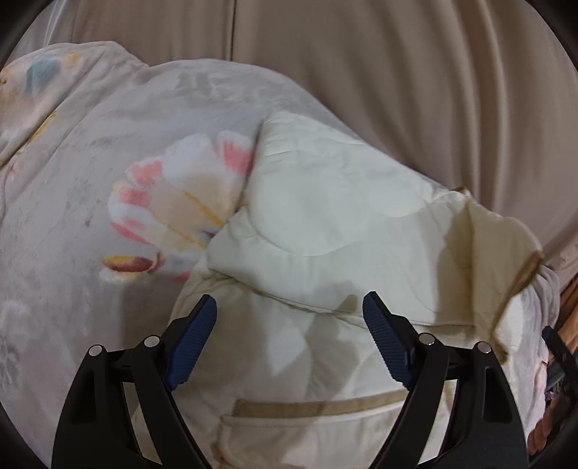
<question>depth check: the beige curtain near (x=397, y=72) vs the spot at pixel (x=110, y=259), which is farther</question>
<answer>the beige curtain near (x=397, y=72)</answer>
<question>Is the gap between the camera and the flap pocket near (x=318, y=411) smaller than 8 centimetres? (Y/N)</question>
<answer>N</answer>
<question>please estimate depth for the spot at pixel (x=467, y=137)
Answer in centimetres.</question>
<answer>Around 25.8 centimetres.</answer>
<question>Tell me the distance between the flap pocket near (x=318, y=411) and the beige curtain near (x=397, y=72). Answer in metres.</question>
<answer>Just about 0.396 metres.</answer>
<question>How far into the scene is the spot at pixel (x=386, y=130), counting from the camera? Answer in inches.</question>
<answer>The spot at pixel (x=386, y=130) sits about 12.6 inches away.</answer>
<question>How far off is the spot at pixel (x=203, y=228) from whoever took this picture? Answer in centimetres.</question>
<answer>Close to 18.4 centimetres.</answer>
